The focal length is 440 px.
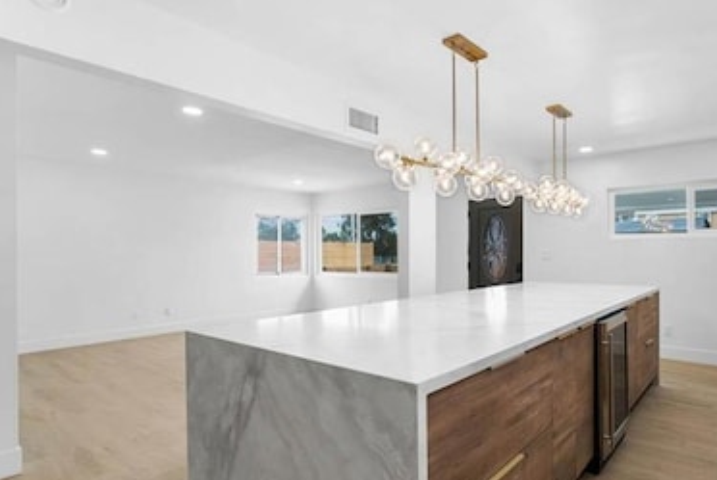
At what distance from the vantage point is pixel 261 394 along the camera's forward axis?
5.11 ft

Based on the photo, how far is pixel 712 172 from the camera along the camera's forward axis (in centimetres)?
407

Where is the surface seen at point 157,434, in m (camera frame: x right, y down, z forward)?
(-1.24, 1.28, 3.17)

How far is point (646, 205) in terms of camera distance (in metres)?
4.65

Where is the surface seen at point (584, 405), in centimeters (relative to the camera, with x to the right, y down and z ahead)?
(113, 82, 198)

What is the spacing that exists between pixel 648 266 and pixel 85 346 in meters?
7.01

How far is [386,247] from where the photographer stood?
8313 mm

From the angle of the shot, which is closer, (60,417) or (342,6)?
(342,6)

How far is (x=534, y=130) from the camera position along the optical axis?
4.24 meters

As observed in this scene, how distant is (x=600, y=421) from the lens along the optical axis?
6.80 feet

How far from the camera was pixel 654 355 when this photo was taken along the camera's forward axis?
329 centimetres

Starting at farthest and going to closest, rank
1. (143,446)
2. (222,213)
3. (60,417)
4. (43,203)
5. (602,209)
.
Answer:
1. (222,213)
2. (43,203)
3. (602,209)
4. (60,417)
5. (143,446)

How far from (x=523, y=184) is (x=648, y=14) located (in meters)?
1.32

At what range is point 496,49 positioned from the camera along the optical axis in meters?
2.63

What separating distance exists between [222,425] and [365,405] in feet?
2.56

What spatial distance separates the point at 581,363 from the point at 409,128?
104 inches

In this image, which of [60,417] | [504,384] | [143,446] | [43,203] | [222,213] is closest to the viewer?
[504,384]

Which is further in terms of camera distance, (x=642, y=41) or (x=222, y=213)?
(x=222, y=213)

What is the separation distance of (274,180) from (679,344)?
20.9ft

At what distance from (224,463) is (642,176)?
4968mm

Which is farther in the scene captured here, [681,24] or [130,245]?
[130,245]

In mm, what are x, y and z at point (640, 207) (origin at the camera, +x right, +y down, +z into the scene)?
(3365, -388, 4695)

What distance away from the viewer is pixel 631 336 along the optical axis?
2.62m
